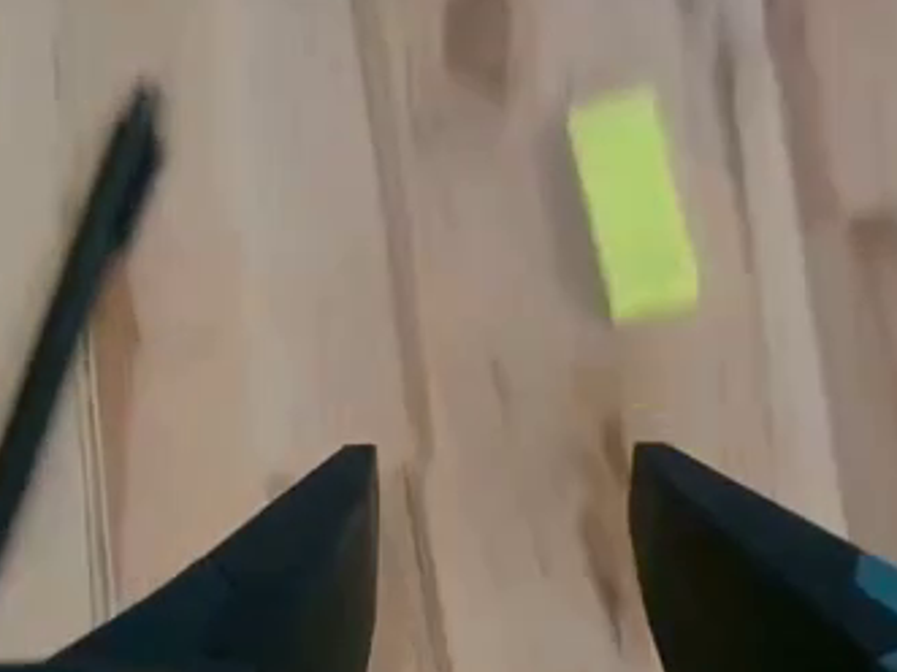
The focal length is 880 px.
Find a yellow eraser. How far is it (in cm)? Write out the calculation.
Pixel: (616, 128)
Edge pixels: (608, 97), (659, 316)
Apparent span = sqrt((659 - 608)^2 + (316 - 97)^2) = 225 px
Actual span ≈ 5.1 cm
Distance from the camera = focal length * actual span / apparent span = 880 * 5.1 / 225 = 19.9 cm
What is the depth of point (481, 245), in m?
0.204
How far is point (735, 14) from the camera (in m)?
0.195
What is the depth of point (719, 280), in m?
0.193
